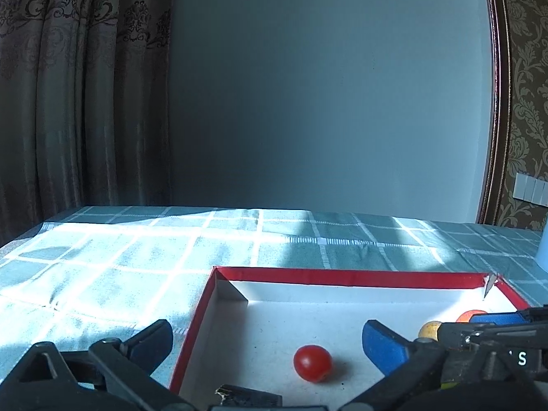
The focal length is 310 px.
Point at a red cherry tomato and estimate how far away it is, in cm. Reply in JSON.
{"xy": [313, 363], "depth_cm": 19.2}
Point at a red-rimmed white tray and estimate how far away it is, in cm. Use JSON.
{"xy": [343, 276], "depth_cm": 29.1}
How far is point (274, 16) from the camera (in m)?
0.901
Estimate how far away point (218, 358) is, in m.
0.218
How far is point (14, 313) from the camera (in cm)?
22.7
